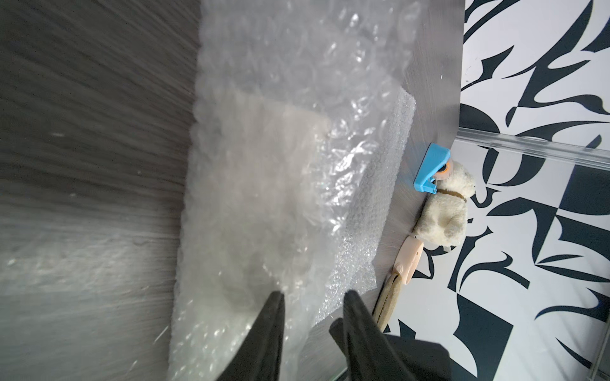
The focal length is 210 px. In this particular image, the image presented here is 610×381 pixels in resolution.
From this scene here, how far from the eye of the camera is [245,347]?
0.205ft

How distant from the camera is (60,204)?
0.080m

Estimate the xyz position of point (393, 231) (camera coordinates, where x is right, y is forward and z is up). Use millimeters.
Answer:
(190, 470, -95)

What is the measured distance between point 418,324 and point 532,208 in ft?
1.555

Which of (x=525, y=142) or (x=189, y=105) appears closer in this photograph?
(x=189, y=105)

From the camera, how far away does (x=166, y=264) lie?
0.117 m

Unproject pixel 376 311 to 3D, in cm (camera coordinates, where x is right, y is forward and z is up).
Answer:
(18.0, 55.3, -30.5)

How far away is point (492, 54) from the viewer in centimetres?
47.6

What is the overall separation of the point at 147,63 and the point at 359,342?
128 mm

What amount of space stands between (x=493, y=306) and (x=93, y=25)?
0.892m

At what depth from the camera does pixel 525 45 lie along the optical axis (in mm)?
432

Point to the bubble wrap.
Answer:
(281, 164)

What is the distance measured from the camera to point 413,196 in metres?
0.514

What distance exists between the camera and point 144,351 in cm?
12.2

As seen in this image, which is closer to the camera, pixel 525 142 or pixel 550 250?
pixel 550 250

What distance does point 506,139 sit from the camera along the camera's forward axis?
0.696m

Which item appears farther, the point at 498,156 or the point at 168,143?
the point at 498,156

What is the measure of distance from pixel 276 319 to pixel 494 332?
0.817 m
